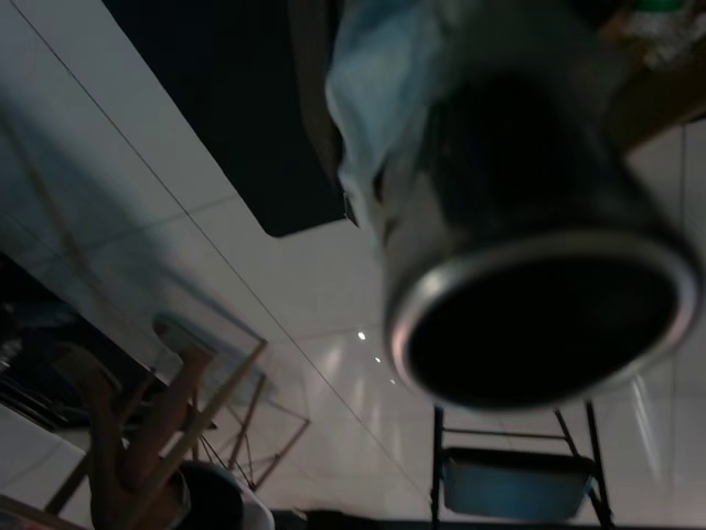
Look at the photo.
how much farther the spot at (235, 286) is than the spot at (64, 144): 23cm
the spot at (424, 409) distance to camera: 144cm
3D dist the spot at (103, 512) to the spot at (235, 286): 65cm
3D distance between the spot at (173, 243) and the spot at (424, 409): 94cm
